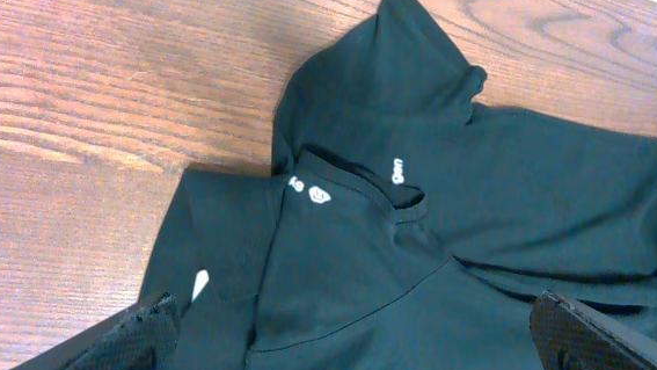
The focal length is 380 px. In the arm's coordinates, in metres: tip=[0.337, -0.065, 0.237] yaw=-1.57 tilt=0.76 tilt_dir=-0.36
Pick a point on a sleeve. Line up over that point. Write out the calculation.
Sleeve: at (217, 231)
Where the gripper would land: (265, 283)
Offset right in the image ≈ -0.042 m
Offset up in the image ≈ 0.040 m
Image right, in the arm's axes = (cos(yaw), sin(yaw)) = (cos(-1.57), sin(-1.57)) = (0.001, -1.000)
Image up, in the arm's axes = (-sin(yaw), cos(yaw)) = (1.000, 0.001)
Move = offset right × image right + offset up × image up = -0.042 × (0.001, -1.000) + 0.040 × (1.000, 0.001) = (0.040, 0.042) m
New position = tip + move = (0.337, -0.065) + (0.040, 0.042) = (0.377, -0.023) m
Distance to move = √(0.040² + 0.042²) = 0.058 m
Lined up before the move (within 0.02 m)? 0.058 ≥ 0.02, so no
